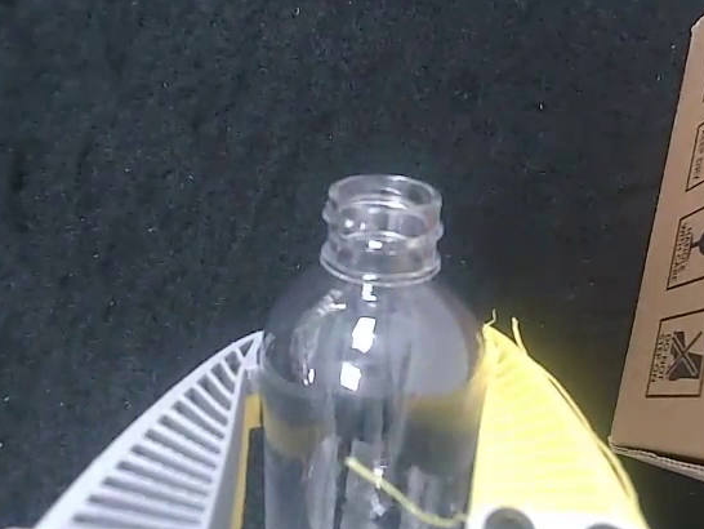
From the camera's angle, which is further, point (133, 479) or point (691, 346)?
point (691, 346)

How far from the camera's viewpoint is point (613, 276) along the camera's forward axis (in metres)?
0.183

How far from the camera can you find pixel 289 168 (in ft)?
0.597

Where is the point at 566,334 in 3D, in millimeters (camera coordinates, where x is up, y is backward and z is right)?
(-21, -177, 65)

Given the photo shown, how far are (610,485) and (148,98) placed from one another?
16.4 cm

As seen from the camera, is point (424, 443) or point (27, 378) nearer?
point (424, 443)

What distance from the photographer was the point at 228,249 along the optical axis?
6.87 inches

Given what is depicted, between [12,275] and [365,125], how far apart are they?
11.3cm

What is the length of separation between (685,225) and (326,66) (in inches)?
4.69

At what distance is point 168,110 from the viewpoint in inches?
7.22

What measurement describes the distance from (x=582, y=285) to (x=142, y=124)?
144mm

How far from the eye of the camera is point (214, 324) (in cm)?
16.9

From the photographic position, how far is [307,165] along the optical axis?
183mm

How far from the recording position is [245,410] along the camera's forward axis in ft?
0.352

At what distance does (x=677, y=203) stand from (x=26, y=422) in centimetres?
19.8

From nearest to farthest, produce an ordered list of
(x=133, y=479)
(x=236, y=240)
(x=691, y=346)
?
(x=133, y=479) → (x=691, y=346) → (x=236, y=240)

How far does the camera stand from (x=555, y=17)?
0.203 m

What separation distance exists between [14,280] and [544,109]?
171 millimetres

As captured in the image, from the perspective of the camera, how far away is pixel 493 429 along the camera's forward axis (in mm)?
99

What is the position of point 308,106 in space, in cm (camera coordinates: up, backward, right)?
(5.0, -18.7, -1.4)

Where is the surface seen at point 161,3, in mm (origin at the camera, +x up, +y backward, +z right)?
(85, -192, -62)

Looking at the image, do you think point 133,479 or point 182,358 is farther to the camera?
point 182,358

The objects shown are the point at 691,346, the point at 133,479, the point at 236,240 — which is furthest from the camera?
the point at 236,240
